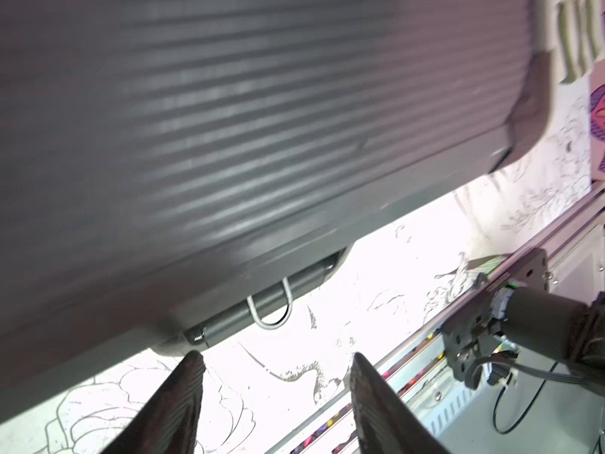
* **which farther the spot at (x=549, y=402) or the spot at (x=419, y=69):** spot at (x=549, y=402)
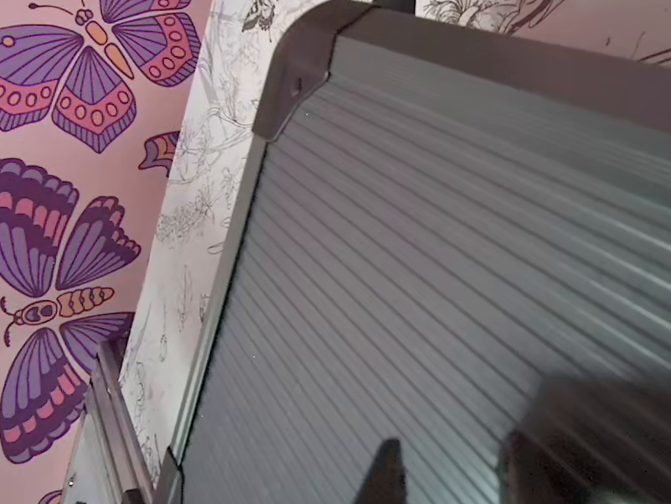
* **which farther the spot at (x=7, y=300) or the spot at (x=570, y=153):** spot at (x=7, y=300)
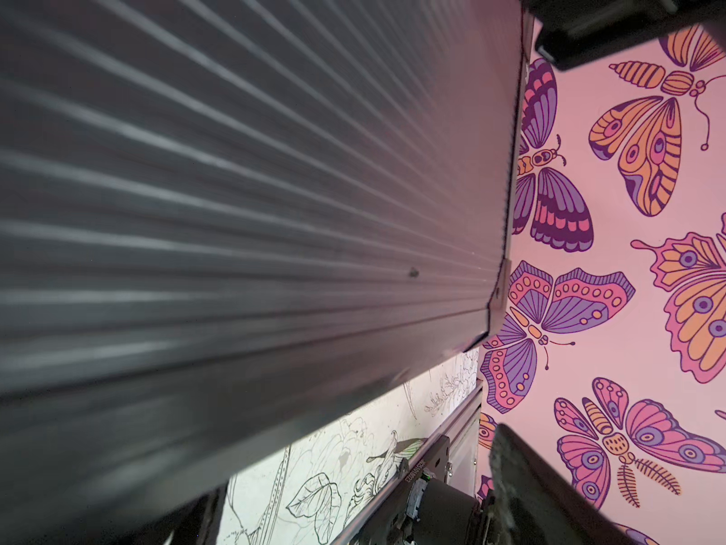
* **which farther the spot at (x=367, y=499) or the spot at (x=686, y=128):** spot at (x=686, y=128)
